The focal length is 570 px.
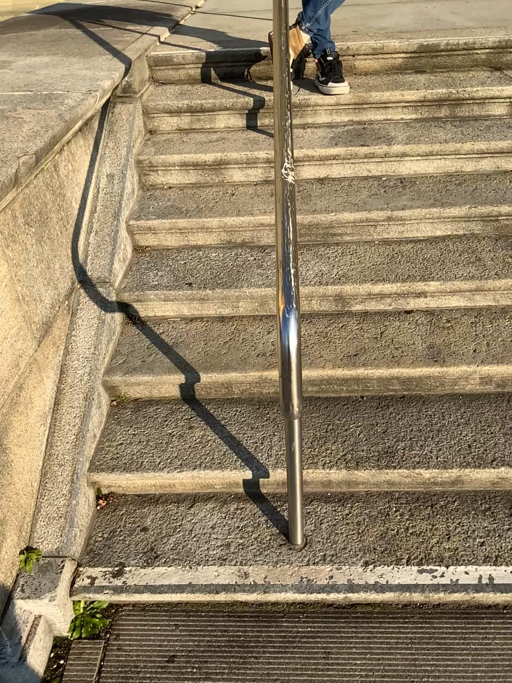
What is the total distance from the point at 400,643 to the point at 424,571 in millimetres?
195

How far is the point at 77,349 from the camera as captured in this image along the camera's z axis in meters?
1.87

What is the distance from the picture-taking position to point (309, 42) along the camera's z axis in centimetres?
244

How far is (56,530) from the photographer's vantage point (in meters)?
1.60

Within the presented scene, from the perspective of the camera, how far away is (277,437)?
1760 millimetres

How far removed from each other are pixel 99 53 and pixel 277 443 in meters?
1.90

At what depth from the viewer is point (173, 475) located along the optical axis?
5.61ft

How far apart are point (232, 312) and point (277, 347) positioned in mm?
346

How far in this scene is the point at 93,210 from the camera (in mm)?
2068

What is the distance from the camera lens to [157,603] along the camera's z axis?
1.63 m

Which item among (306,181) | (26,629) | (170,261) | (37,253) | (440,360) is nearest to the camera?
(26,629)

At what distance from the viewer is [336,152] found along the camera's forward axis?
2.39 metres

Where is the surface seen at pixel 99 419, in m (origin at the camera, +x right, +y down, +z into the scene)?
(-0.51, 0.28, 1.84)

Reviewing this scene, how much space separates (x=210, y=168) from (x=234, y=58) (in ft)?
2.40

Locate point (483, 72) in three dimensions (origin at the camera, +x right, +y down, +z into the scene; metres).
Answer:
(1.06, -1.21, 2.62)

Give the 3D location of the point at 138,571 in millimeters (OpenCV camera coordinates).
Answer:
(-320, 653, 1558)

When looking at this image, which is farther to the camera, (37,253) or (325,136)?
(325,136)

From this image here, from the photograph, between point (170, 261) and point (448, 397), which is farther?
point (170, 261)

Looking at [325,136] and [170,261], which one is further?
[325,136]

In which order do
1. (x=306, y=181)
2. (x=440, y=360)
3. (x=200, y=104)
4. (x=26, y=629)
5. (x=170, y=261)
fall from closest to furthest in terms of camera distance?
(x=26, y=629), (x=440, y=360), (x=170, y=261), (x=306, y=181), (x=200, y=104)

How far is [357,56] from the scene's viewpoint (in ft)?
9.27

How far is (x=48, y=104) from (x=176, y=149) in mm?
730

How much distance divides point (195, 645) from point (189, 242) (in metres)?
1.39
